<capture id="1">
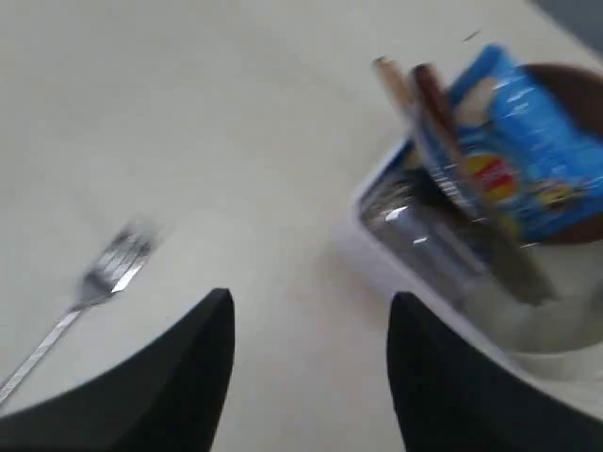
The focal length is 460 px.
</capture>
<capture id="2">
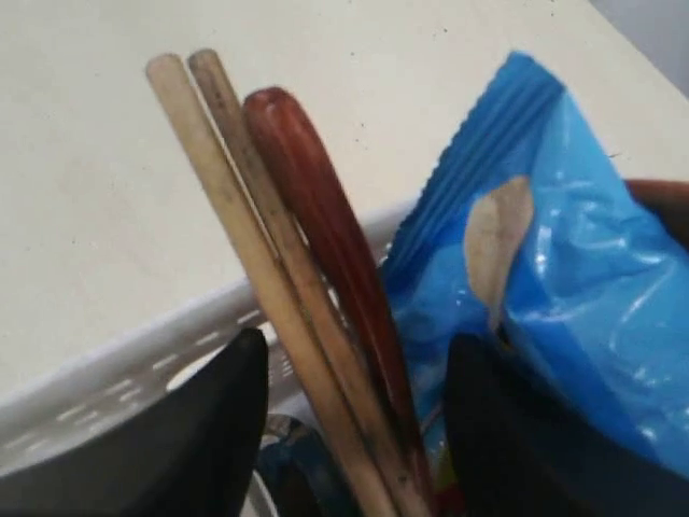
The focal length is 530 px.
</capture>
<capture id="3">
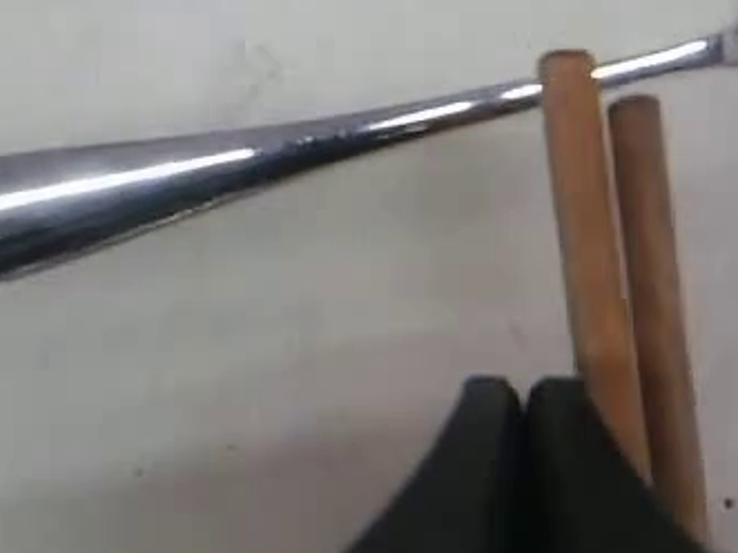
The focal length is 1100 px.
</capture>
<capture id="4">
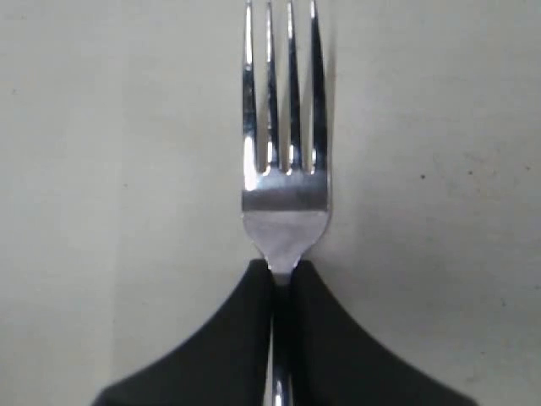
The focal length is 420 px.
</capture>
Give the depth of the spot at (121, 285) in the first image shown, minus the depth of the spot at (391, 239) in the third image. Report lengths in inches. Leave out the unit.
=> 5.6
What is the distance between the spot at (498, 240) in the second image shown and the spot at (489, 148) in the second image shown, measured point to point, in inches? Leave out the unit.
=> 0.6
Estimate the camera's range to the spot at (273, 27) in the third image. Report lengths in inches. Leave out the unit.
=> 6.9
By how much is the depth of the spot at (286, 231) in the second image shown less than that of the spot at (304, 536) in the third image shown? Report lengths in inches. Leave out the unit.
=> 3.9
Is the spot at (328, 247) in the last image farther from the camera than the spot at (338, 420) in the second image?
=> yes
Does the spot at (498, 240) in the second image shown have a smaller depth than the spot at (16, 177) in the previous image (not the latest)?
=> yes
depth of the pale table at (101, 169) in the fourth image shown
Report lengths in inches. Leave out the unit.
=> 5.6
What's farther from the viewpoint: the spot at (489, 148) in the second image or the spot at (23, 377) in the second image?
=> spot at (23, 377) in the second image
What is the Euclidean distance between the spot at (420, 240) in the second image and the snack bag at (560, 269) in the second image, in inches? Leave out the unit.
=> 1.2
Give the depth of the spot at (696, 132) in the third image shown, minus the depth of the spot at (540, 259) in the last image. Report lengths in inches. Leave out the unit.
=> 3.0
